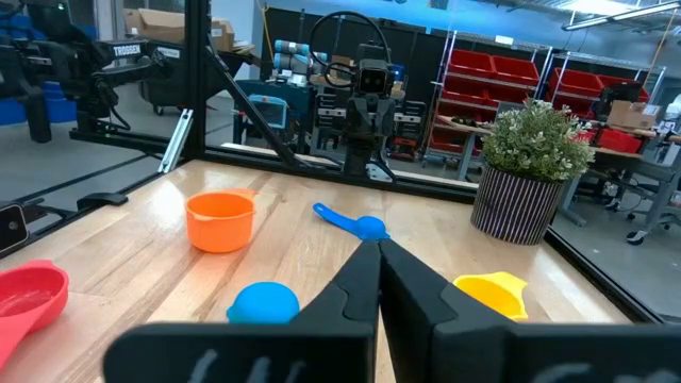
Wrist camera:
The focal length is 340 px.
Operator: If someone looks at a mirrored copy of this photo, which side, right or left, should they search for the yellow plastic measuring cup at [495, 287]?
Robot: left
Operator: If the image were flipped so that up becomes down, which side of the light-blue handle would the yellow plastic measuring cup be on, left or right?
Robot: right
